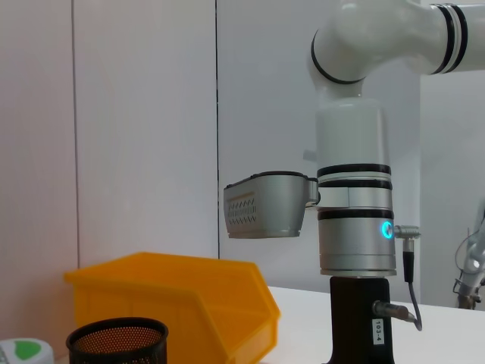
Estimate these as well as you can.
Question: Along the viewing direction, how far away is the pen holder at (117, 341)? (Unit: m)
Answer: 0.423 meters.

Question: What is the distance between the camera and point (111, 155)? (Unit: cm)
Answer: 67.1 centimeters.

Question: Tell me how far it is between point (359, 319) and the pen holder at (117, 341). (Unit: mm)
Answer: 215 millimeters.

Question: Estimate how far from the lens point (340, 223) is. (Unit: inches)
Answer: 15.0 inches.

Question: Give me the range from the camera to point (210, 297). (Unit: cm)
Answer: 59.8 centimeters.

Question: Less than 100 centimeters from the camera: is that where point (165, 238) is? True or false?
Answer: True.

